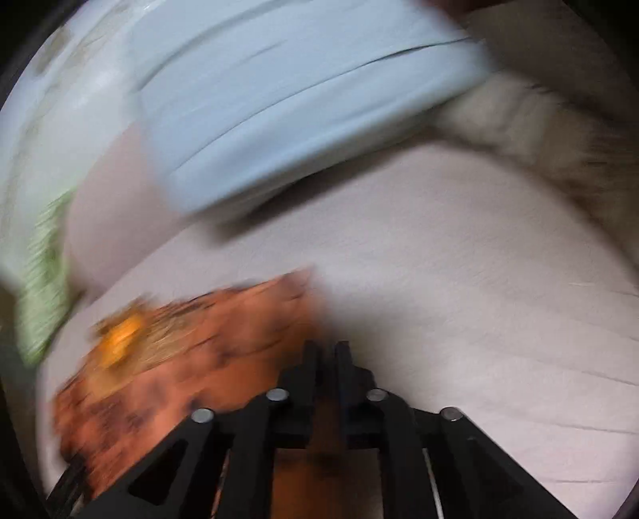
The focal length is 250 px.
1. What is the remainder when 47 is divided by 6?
Five
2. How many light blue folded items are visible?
One
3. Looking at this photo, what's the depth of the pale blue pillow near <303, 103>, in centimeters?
15.6
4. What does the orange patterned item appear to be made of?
It appears to be made of fabric.
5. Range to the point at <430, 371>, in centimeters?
14.2
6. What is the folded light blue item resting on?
A pale upholstered surface
